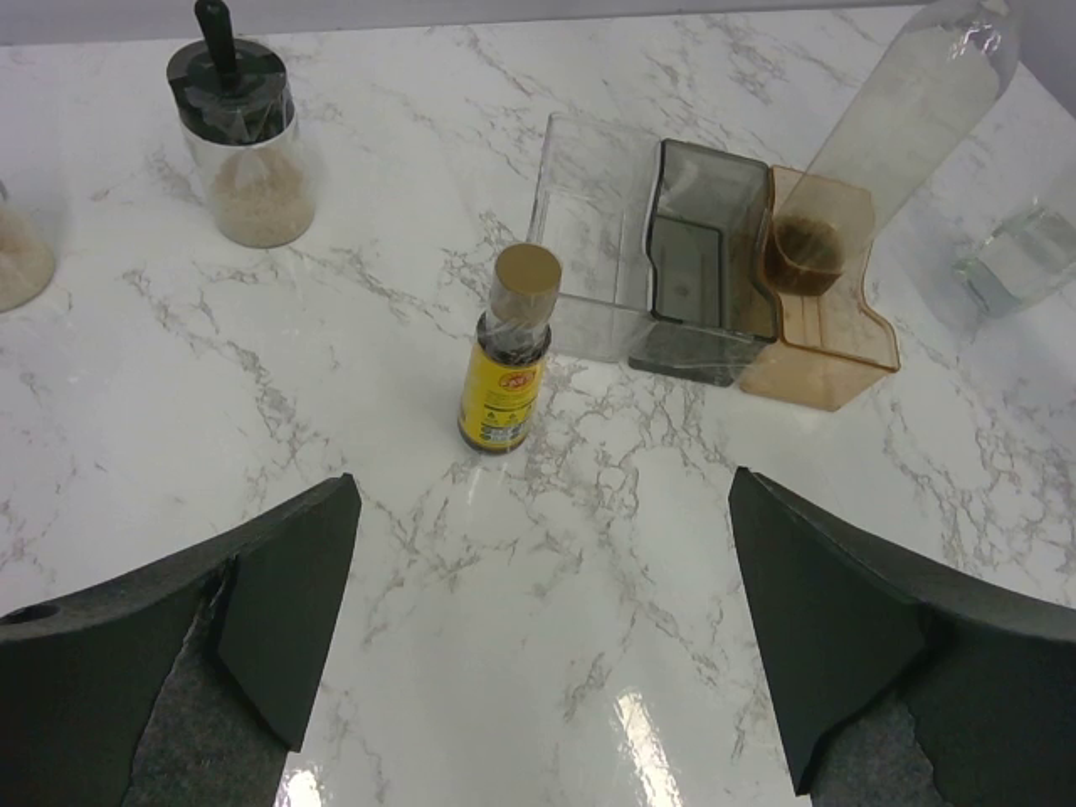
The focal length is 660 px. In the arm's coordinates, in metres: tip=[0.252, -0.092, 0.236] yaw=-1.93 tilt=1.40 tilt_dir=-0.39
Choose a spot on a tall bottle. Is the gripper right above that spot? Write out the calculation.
Tall bottle: pixel (950, 63)
Spot straight below the gripper: (473, 653)
Offset right in the image ~ 0.221 m
Offset up in the image ~ 0.266 m
Image right, in the arm's axes = (cos(yaw), sin(yaw)) = (cos(-1.93), sin(-1.93)) = (-0.352, -0.936)
Image up, in the arm's axes = (-sin(yaw), cos(yaw)) = (0.936, -0.352)
Move = offset right * image right + offset up * image up = 0.221 * (-0.352, -0.936) + 0.266 * (0.936, -0.352) = (0.171, -0.300) m
Target = tip + move = (0.252, -0.092) + (0.171, -0.300) = (0.423, -0.392) m
Length of the move = sqrt(0.171**2 + (-0.300)**2) = 0.345 m
Lined up (within 0.02 m)? 0.345 >= 0.02, so no
